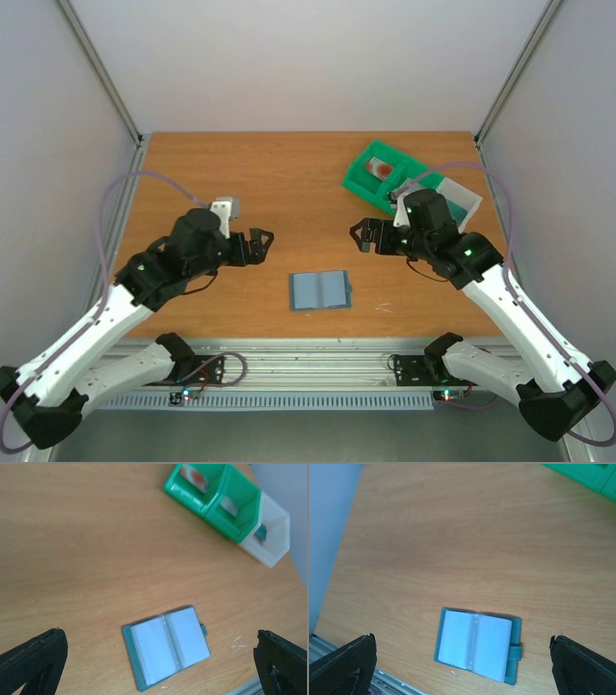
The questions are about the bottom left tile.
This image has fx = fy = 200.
How far is it from the fingertips to the bins seen at x=184, y=493 (millimetres)? Leave out the unit.
=> 430
